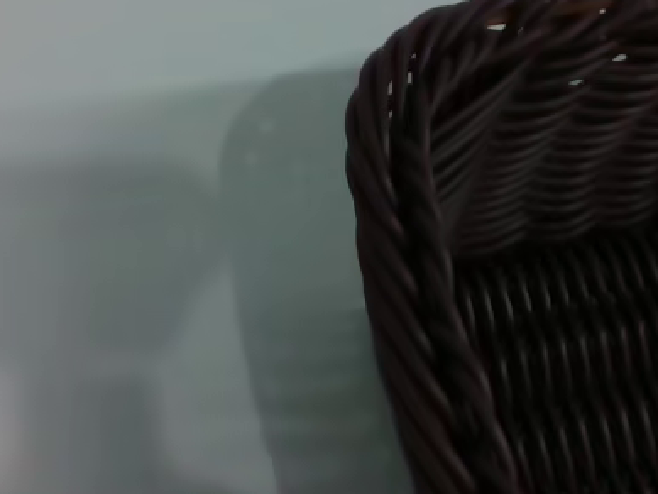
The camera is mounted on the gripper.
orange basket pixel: not in the image
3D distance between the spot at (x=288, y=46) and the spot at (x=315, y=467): 148 mm
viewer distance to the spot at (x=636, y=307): 347 mm
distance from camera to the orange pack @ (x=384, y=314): not visible
